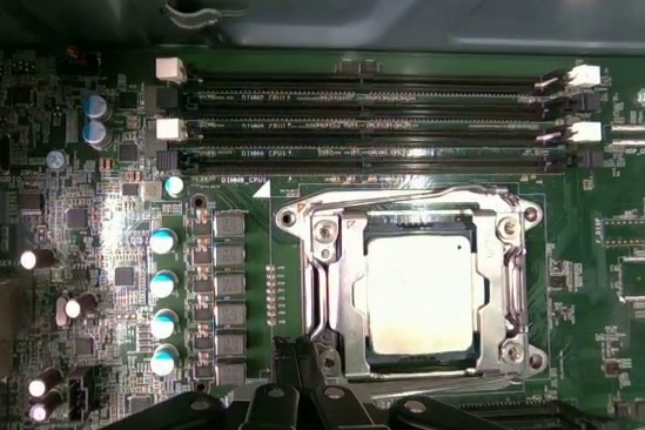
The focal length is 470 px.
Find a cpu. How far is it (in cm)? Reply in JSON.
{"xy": [417, 291], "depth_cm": 16.8}
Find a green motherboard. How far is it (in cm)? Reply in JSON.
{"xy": [107, 215], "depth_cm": 16.8}
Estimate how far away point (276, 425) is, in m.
0.093
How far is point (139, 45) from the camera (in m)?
0.172
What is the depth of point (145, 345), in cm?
16.7
